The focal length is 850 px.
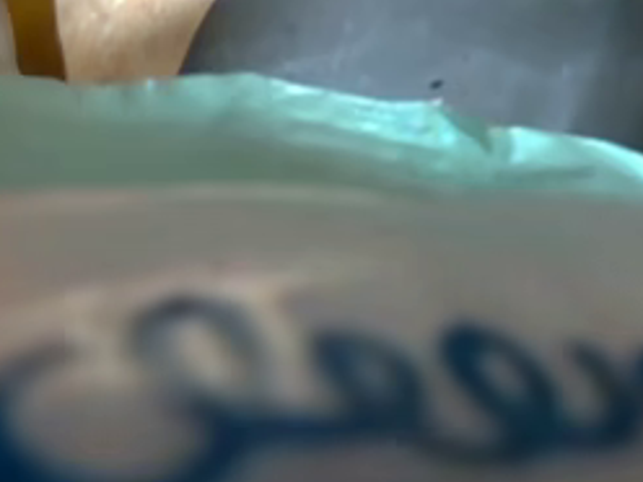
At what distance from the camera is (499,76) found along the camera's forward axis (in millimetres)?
140

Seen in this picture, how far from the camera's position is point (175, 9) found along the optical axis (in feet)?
0.384

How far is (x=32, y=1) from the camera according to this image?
0.345 feet

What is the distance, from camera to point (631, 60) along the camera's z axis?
0.144m

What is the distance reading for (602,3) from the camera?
0.464ft

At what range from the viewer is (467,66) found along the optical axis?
138mm

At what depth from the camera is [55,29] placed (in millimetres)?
108

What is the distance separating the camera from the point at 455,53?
13.7 centimetres
